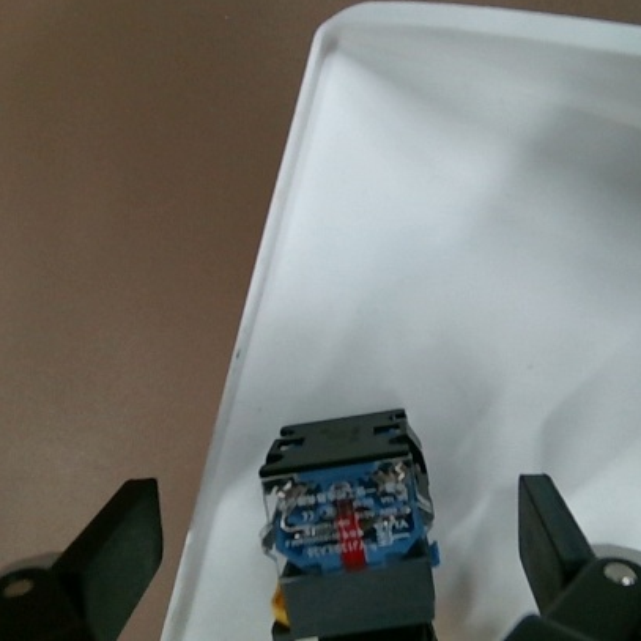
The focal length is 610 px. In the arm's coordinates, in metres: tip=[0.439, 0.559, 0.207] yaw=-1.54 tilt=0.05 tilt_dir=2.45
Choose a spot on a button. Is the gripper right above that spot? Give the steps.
Button: pixel (345, 515)
Spot straight below the gripper: (340, 487)
Gap right in the picture ≈ 0.004 m
Gap up in the picture ≈ 0.007 m (measured parallel to the ground, though from here the point appears below the landing spot)
Picture right, in the arm's axes = (cos(yaw), sin(yaw)) = (cos(-1.54), sin(-1.54)) = (0.031, -1.000)
Picture up, in the arm's axes = (-sin(yaw), cos(yaw)) = (1.000, 0.031)
Move = gap right * picture right + gap up * picture up = 0.004 * (0.031, -1.000) + 0.007 * (1.000, 0.031) = (0.007, -0.004) m
New position = tip + move = (0.439, 0.559) + (0.007, -0.004) = (0.446, 0.555) m
Distance to move = sqrt(0.007^2 + (-0.004)^2) = 0.008 m
Lined up (within 0.02 m)? 0.008 < 0.02, so yes
